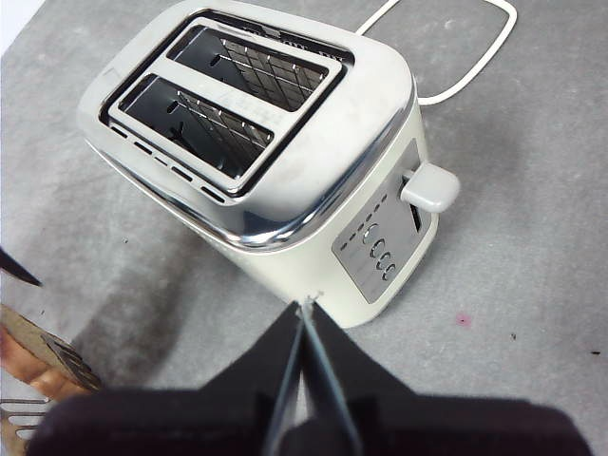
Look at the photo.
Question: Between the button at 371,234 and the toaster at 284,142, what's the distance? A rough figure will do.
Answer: 8 centimetres

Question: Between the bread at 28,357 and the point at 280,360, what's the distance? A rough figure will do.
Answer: 30 centimetres

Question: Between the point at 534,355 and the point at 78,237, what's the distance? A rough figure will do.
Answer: 51 centimetres

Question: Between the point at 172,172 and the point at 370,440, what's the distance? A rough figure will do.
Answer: 23 centimetres

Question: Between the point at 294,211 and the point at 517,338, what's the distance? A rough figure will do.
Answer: 21 centimetres

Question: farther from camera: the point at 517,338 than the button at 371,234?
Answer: yep

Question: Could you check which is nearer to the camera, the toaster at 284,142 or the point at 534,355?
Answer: the toaster at 284,142

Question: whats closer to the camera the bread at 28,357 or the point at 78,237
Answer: the bread at 28,357

